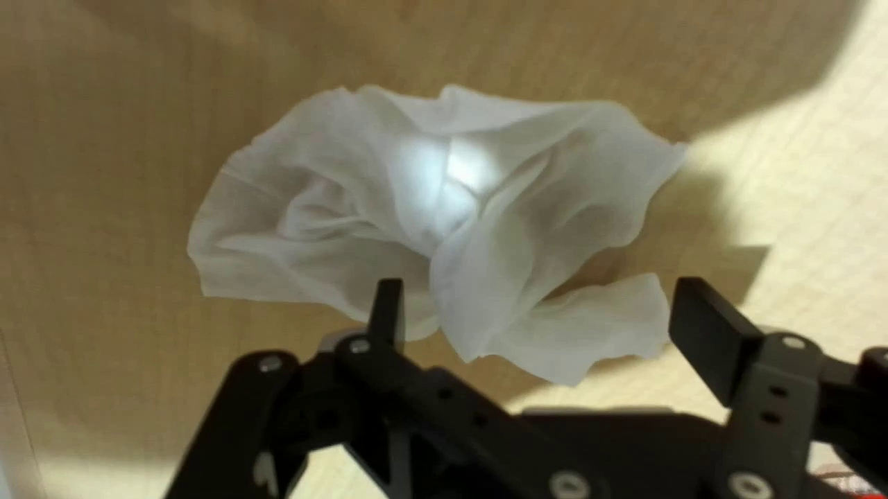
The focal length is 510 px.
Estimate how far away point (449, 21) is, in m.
0.12
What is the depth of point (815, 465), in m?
0.27
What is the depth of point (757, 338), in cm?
12.7
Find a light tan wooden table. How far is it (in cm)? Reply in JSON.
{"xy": [105, 360], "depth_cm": 20.1}
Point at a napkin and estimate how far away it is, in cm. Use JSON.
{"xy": [479, 229], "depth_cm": 14.7}
